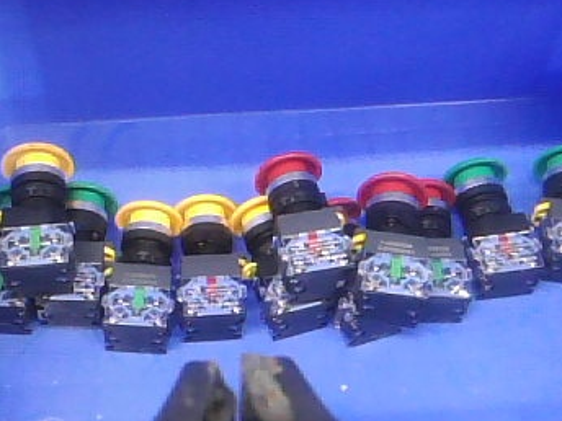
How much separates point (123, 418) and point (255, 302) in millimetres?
95

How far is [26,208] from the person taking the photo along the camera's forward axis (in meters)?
0.40

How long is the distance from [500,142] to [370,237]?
16.9 centimetres

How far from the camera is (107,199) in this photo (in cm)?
45.1

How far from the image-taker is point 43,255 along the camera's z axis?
1.274 ft

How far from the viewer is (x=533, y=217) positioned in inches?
18.49

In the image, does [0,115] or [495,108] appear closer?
[0,115]

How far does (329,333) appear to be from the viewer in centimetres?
43.6

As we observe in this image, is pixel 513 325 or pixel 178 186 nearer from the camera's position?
pixel 513 325

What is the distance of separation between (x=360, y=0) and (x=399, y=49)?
0.05 m

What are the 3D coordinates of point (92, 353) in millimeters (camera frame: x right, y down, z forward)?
(-100, 76, 420)

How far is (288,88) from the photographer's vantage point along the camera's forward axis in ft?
1.72

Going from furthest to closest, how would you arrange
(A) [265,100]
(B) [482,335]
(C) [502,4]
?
(A) [265,100], (C) [502,4], (B) [482,335]

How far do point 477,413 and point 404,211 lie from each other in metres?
0.11

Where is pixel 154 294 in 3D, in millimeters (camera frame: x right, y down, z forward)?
(-66, 44, 411)

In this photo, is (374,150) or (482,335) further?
(374,150)

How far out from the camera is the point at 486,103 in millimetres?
555

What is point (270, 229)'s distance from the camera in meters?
0.43

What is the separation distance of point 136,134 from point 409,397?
24.1cm

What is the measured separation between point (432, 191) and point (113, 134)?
0.21m

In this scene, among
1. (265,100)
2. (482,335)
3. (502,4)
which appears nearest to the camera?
(482,335)

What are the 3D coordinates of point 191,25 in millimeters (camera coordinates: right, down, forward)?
(-53, -110, 475)

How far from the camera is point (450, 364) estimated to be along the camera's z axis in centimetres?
42.9
